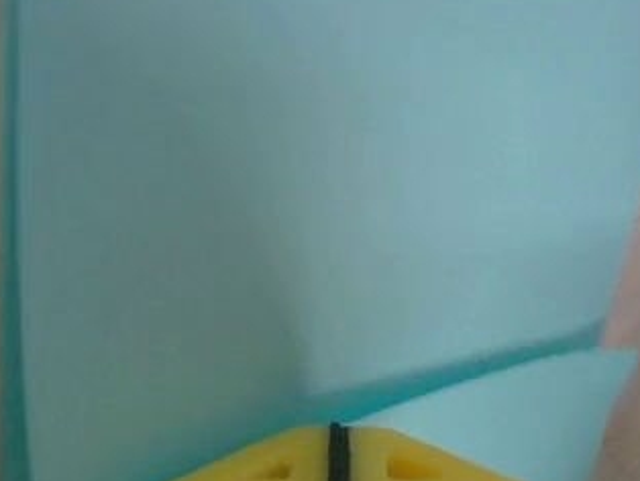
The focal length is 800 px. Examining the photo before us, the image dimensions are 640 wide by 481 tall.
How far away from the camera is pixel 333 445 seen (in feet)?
0.28

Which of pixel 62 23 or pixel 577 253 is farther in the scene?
pixel 577 253

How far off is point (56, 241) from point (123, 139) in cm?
1.1

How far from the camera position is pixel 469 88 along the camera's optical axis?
0.10 metres

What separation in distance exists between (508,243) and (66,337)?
0.06 m

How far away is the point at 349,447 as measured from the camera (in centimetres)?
8.5

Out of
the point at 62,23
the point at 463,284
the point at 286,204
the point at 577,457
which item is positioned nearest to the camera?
the point at 62,23

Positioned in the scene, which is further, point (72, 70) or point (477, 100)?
point (477, 100)

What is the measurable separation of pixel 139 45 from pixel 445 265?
5.3 cm

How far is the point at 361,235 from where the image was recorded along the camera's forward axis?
3.69 inches

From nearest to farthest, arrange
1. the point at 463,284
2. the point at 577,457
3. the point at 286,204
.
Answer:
the point at 286,204 < the point at 463,284 < the point at 577,457

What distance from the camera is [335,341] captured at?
0.322 feet

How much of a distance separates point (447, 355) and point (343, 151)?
0.04m

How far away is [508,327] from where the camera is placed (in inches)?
4.74

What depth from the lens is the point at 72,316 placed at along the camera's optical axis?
74mm

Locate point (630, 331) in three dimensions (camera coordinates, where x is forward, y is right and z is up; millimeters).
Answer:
(146, 57, -16)

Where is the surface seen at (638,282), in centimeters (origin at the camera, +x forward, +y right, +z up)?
(14.2, 5.7, -0.7)

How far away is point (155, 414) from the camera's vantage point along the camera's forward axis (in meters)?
0.09

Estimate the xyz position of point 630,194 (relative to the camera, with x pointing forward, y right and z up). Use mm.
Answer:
(129, 51, 8)

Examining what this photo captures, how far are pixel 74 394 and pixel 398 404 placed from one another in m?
0.05

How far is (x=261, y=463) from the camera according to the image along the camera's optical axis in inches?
3.25

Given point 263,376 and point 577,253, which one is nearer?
point 263,376
